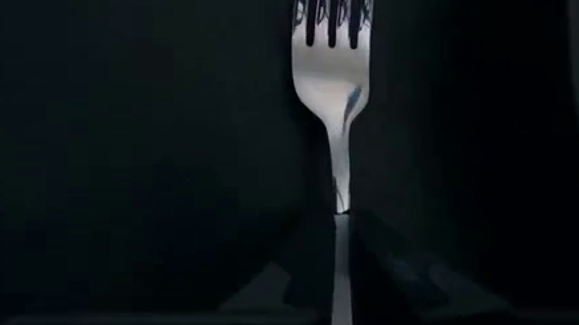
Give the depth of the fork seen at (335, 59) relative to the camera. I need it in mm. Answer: 114 millimetres
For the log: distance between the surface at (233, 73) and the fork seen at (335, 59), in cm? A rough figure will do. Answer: 3 centimetres
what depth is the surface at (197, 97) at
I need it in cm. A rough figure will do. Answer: 12 centimetres
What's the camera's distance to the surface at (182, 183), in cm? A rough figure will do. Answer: 12 centimetres
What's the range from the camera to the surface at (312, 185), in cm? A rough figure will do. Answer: 12 centimetres
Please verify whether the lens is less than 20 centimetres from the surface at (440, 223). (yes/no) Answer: Yes
